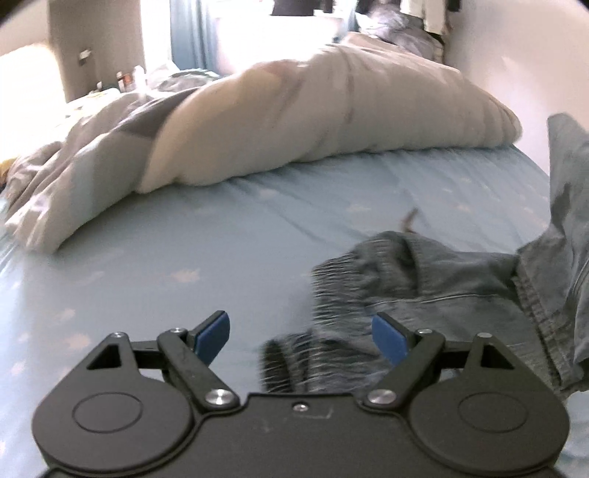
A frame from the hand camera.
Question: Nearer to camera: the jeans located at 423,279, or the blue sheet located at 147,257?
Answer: Pretty sure it's the jeans.

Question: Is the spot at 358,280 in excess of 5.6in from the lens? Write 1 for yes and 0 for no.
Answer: 1

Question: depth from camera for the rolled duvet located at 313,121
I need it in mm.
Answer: I'd estimate 412mm.

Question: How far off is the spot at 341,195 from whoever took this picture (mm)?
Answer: Its depth is about 435mm.

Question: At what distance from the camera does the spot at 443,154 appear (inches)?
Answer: The spot at 443,154 sits about 22.6in away.

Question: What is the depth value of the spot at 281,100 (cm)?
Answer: 37.5cm or so.

